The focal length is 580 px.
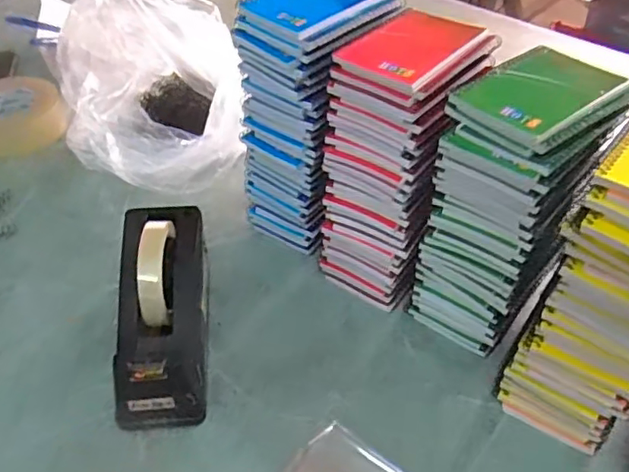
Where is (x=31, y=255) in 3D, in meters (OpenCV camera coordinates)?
(-0.328, 0.022, 0.666)

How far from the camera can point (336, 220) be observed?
0.599 m

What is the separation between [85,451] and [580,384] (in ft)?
1.404

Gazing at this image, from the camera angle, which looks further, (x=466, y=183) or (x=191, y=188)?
(x=191, y=188)

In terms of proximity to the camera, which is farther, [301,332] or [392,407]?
[301,332]

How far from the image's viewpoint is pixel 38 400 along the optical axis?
1.762 ft

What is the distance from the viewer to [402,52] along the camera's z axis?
51.5 cm

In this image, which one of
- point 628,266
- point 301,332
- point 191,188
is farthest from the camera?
point 191,188

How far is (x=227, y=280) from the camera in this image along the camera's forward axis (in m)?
0.643

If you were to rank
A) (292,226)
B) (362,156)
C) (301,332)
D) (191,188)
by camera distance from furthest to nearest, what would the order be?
1. (191,188)
2. (292,226)
3. (301,332)
4. (362,156)

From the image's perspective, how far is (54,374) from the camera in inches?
22.11

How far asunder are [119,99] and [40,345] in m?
0.399

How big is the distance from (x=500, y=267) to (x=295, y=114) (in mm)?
241

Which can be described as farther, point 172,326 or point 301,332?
point 301,332

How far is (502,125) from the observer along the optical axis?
446 mm

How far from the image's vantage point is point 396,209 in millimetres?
544

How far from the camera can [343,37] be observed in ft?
1.765

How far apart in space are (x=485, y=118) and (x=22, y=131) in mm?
662

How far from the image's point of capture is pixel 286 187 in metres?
0.649

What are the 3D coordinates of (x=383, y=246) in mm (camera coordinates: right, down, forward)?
(68, 11, 579)

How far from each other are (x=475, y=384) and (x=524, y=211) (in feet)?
0.634

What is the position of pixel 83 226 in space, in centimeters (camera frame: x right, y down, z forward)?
(-28.2, -1.2, 70.4)

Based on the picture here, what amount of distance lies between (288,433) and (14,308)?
0.326 m
